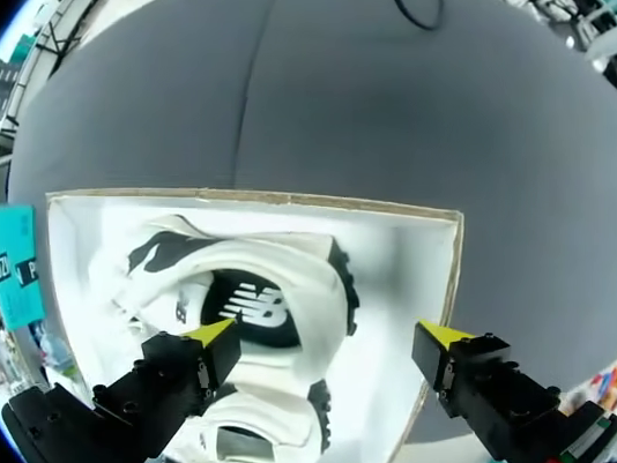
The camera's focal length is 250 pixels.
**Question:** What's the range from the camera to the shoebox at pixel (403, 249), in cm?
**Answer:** 19.9 centimeters

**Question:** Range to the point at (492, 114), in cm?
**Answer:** 18.1 centimeters

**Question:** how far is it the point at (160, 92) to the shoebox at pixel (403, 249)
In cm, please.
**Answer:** 32.6 centimeters

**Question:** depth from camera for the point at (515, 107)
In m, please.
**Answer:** 0.175 meters

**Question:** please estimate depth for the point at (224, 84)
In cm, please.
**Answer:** 21.3 centimeters

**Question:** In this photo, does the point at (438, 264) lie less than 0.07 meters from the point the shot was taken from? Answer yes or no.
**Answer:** No

